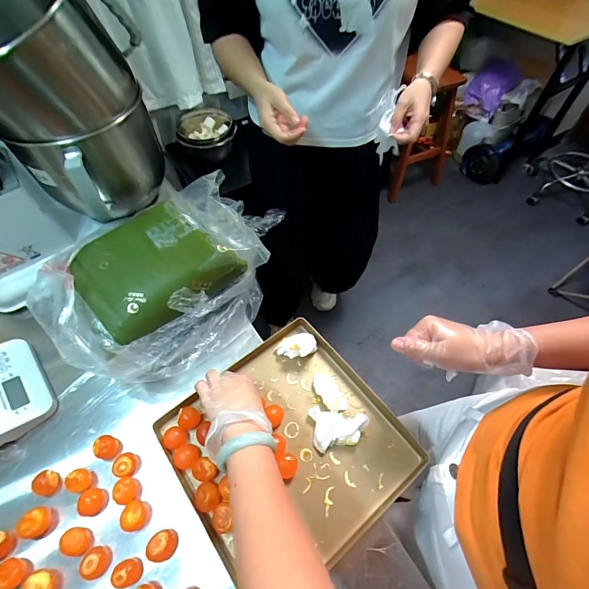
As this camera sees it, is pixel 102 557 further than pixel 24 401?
No

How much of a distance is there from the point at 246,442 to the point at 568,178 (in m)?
2.550

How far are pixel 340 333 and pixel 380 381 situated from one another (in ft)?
0.902

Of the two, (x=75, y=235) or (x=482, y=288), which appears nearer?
(x=75, y=235)

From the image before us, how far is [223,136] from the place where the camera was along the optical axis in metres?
1.626

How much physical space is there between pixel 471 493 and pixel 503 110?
2.630 meters

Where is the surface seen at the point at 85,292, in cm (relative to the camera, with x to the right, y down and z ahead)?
(-30.3, -0.4, 47.8)

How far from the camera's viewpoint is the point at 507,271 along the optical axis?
176.8 centimetres

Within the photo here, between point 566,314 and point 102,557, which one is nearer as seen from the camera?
point 102,557

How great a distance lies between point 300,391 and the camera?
520 mm

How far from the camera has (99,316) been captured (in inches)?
18.06

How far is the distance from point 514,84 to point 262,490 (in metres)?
2.759

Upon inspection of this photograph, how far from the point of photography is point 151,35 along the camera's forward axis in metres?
1.396

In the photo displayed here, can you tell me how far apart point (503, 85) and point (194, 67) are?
1.875 m

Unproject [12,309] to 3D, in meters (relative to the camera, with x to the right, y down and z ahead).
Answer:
(-0.535, 0.028, 0.626)

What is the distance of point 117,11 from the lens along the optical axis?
1.745 feet

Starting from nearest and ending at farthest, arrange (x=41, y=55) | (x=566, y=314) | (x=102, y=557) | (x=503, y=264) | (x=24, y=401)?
1. (x=102, y=557)
2. (x=41, y=55)
3. (x=24, y=401)
4. (x=566, y=314)
5. (x=503, y=264)

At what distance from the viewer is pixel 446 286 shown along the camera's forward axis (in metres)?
1.701

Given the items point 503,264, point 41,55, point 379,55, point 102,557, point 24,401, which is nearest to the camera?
point 102,557

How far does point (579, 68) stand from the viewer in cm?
177.9

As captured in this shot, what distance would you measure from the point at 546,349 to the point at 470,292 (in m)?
1.476

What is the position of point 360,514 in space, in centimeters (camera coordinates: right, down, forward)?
(8.7, 28.9, 43.3)

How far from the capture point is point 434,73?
0.764 metres
